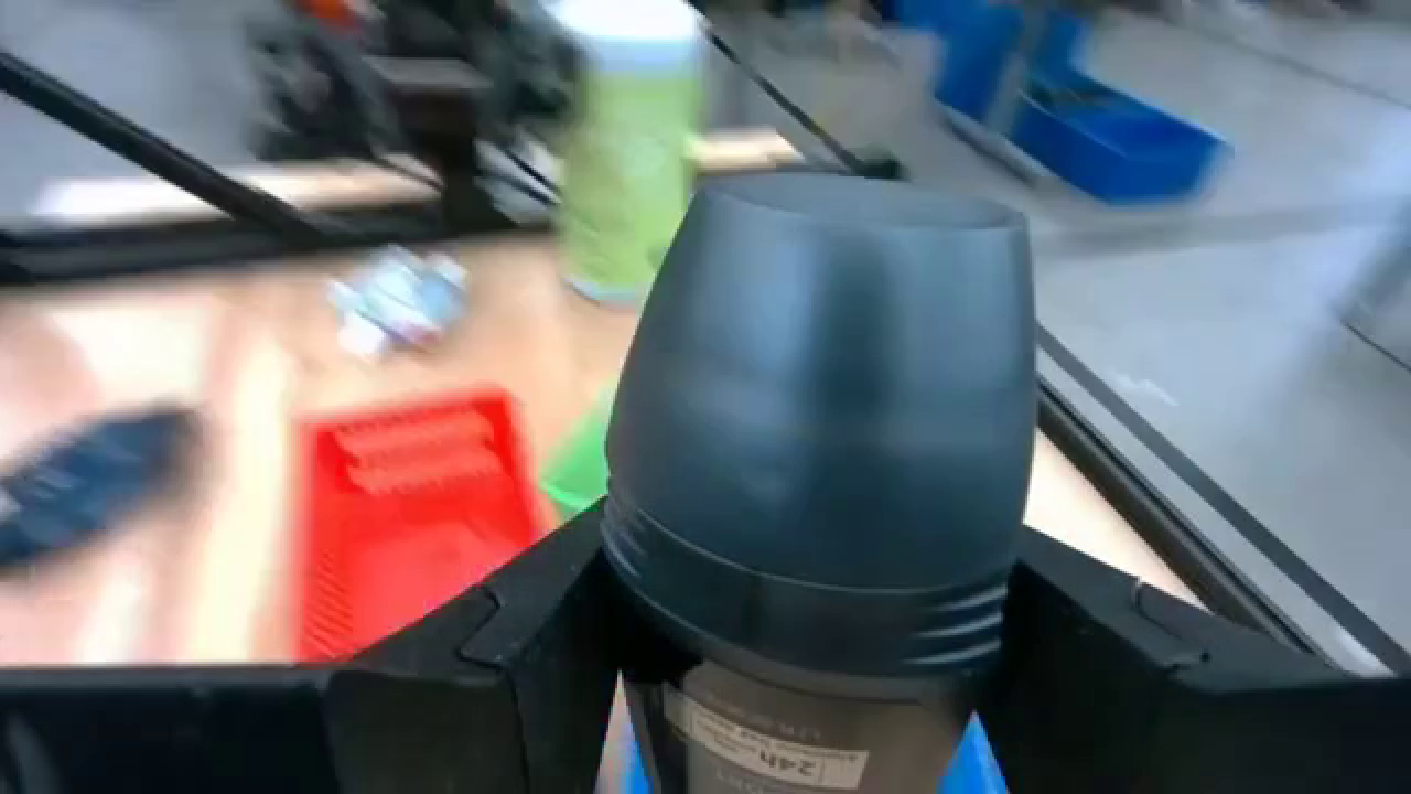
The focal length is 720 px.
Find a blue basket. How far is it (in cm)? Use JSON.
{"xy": [1118, 146], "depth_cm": 295.6}
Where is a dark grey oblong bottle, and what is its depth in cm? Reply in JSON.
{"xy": [821, 433], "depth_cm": 6.7}
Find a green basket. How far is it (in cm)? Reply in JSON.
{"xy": [576, 475], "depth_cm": 39.4}
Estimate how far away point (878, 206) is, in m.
0.074
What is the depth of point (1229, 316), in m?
2.316
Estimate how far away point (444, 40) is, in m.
0.433
